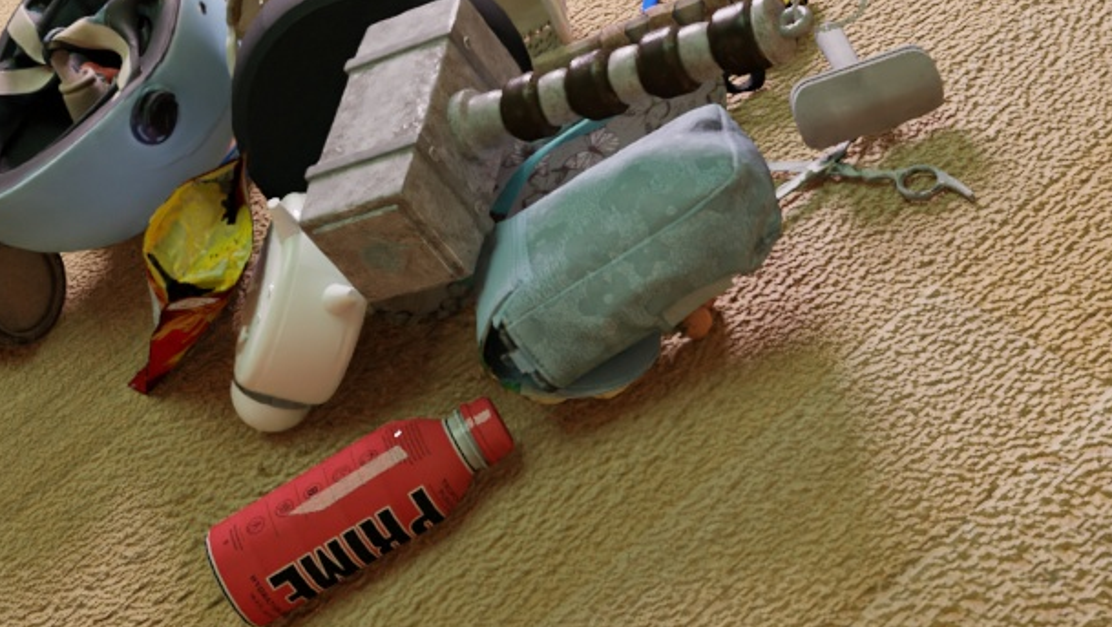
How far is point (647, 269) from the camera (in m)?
0.889
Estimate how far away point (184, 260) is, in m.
1.080
